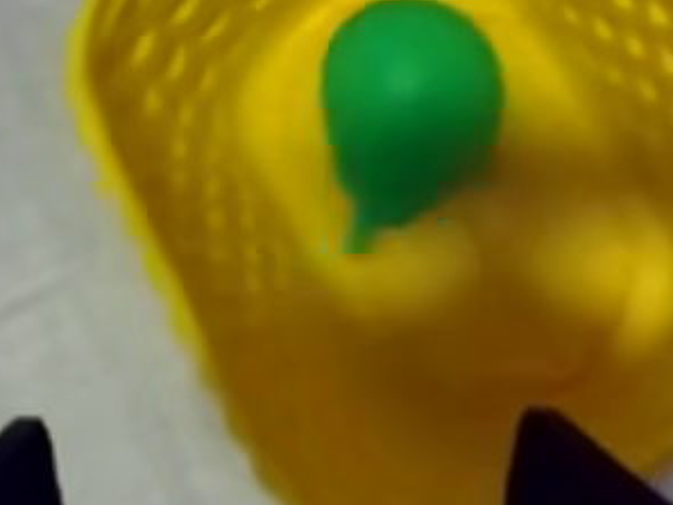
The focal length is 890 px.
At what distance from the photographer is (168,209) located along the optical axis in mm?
280

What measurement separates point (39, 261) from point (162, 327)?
0.066m

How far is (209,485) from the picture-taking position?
34.7 centimetres

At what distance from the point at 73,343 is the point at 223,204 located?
10.2 cm

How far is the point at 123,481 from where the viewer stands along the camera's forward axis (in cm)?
35.4

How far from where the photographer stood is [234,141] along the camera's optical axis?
34.7 cm

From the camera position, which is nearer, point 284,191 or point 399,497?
point 399,497

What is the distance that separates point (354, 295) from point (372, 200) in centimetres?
4.0

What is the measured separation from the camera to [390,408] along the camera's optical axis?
31.6 centimetres

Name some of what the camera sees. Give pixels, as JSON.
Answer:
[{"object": "pear", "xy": [409, 91]}]

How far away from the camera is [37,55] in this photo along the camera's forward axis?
15.16 inches

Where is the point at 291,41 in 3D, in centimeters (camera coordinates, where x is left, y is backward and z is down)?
(1.8, -35.6, -8.7)

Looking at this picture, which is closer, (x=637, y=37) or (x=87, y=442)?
(x=637, y=37)

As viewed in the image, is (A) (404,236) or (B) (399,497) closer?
(B) (399,497)

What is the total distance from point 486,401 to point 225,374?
114 mm

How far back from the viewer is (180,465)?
0.351 m

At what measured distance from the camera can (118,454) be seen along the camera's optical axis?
14.02 inches

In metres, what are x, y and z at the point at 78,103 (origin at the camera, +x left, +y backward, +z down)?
(0.078, -0.257, -0.045)
